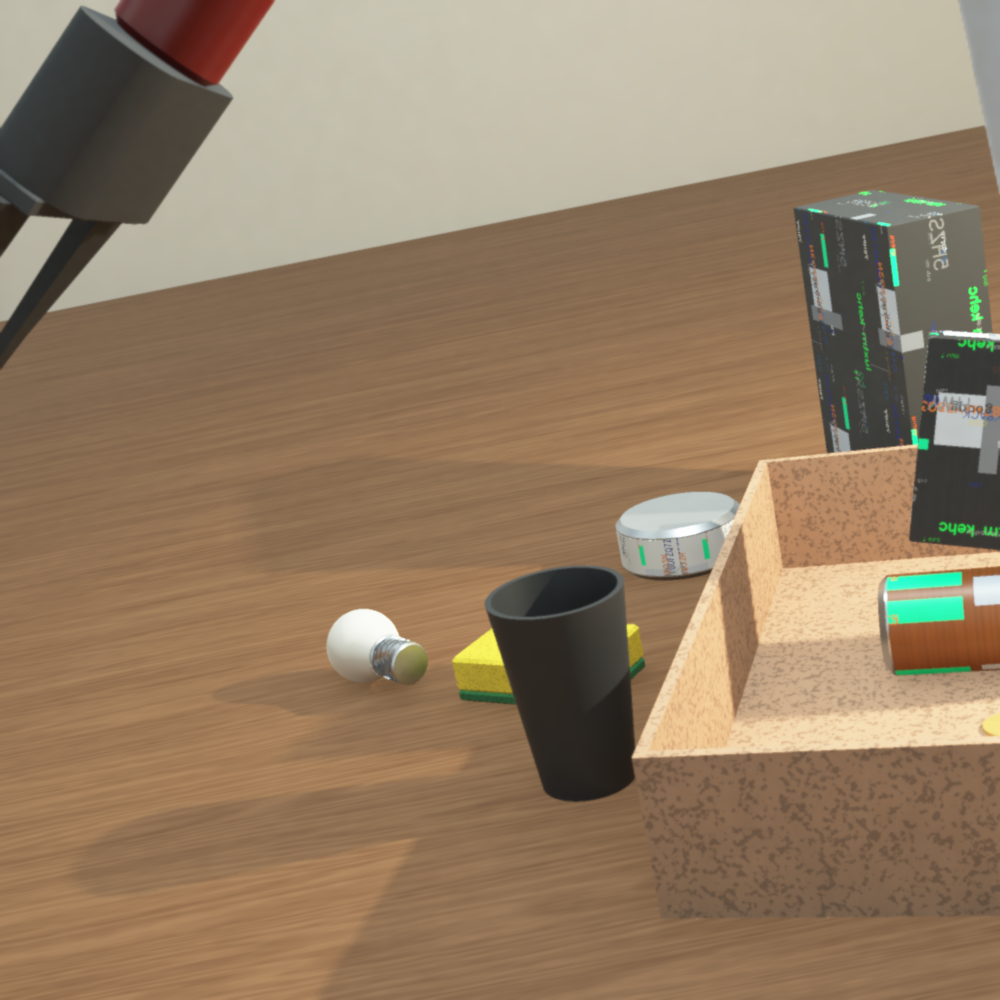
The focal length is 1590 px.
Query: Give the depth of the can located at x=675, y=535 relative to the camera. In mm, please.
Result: 1033
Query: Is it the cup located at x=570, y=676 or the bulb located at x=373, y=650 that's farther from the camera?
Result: bulb
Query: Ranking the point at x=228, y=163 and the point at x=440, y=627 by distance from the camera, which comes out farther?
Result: point at x=228, y=163
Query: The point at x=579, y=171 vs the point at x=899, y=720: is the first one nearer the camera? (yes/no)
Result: no
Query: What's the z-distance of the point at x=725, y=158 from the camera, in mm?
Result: 3143
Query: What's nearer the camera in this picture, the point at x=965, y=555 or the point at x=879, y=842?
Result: point at x=879, y=842
